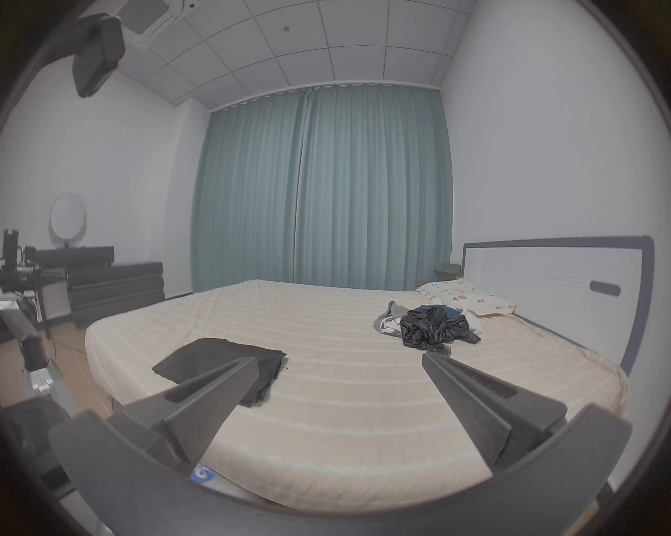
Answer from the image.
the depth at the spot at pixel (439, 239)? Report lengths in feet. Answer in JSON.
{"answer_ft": 5.7}
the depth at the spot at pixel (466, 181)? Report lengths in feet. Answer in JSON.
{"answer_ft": 4.4}
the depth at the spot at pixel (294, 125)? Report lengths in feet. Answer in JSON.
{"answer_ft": 5.9}
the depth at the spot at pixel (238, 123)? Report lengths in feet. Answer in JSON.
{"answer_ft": 6.2}
